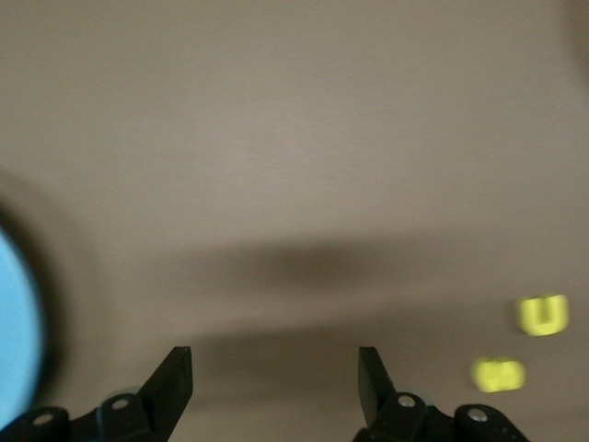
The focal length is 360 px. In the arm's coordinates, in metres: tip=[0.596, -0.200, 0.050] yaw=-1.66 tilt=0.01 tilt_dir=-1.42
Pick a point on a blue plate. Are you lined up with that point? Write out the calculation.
Blue plate: at (21, 313)
Going straight down, the gripper lands at: (280, 316)
Offset right in the picture: about -0.151 m
Offset up in the picture: about 0.010 m
Picture right, in the arm's axes = (cos(yaw), sin(yaw)) = (cos(-1.66), sin(-1.66)) = (-0.089, -0.996)
Picture up, in the arm's axes = (-sin(yaw), cos(yaw)) = (0.996, -0.089)
Move = offset right * picture right + offset up * picture up = -0.151 * (-0.089, -0.996) + 0.010 * (0.996, -0.089) = (0.023, 0.150) m
Target = tip + move = (0.596, -0.200) + (0.023, 0.150) = (0.619, -0.050) m
Distance to move = sqrt(0.023^2 + 0.150^2) = 0.152 m
Lined up (within 0.02 m)? 0.152 >= 0.02, so no
